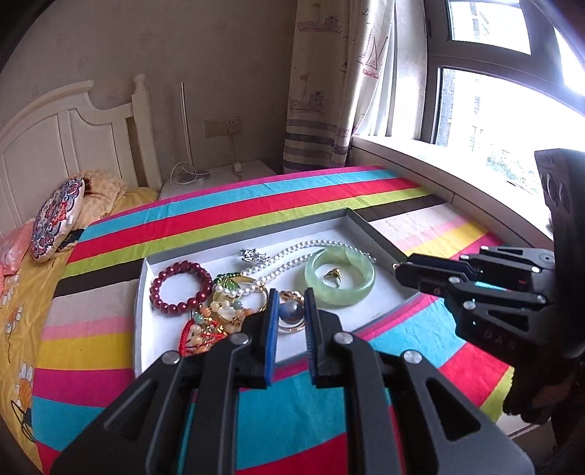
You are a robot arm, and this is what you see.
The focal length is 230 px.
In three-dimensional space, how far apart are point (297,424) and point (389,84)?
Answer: The straight-line distance between point (297,424) and point (389,84) is 948 mm.
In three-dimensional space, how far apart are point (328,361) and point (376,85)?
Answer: The straight-line distance between point (328,361) and point (376,85) is 807 mm.
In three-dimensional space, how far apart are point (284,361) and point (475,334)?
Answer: The straight-line distance between point (284,361) and point (475,334) is 128 mm.
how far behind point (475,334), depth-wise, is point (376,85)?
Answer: The difference in camera distance, point (376,85) minus point (475,334), is 507 mm.
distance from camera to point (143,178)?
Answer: The scene depth at point (143,178) is 906 mm.
